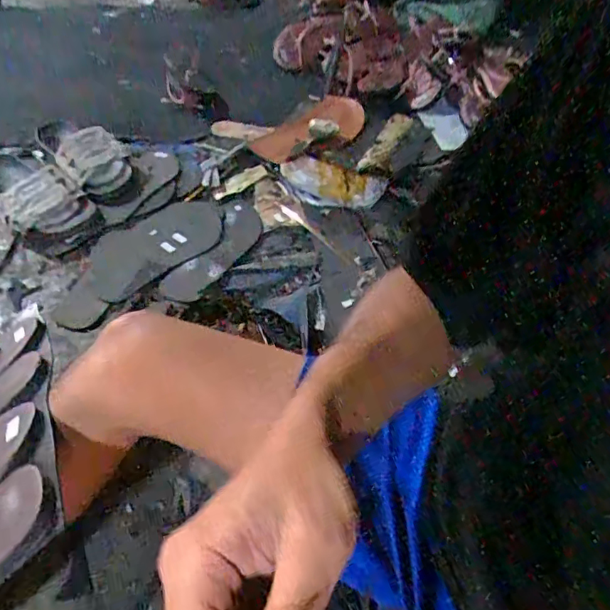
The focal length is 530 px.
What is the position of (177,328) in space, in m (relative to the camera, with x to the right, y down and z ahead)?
(-0.117, 0.021, 0.481)

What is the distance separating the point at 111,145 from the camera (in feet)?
2.987

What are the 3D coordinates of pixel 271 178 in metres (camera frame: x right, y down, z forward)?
(-0.060, -0.231, 0.964)

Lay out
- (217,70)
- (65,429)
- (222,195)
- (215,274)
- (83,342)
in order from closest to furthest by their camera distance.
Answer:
(65,429) → (83,342) → (215,274) → (222,195) → (217,70)

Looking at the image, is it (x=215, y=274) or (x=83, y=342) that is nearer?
(x=83, y=342)

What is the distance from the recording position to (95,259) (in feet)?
2.697

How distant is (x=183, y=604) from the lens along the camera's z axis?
0.183 m

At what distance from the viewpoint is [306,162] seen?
926mm

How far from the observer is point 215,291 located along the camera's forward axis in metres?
0.774

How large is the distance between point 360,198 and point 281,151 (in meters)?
0.171

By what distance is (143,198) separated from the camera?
3.038 ft

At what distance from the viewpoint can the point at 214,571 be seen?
0.192m

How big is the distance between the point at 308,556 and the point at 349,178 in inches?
30.31

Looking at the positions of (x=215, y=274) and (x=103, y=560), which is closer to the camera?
(x=103, y=560)

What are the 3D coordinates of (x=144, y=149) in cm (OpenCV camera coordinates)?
(-29.9, -28.9, 98.2)

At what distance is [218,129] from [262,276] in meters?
0.412

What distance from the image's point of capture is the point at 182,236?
2.755 ft

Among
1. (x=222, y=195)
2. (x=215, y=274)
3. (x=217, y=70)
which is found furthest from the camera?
(x=217, y=70)

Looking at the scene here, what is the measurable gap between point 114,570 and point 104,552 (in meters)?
0.021

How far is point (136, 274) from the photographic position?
32.97 inches

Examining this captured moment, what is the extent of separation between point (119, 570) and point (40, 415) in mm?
174

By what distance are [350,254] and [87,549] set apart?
0.548 meters

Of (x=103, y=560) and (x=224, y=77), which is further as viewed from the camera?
(x=224, y=77)
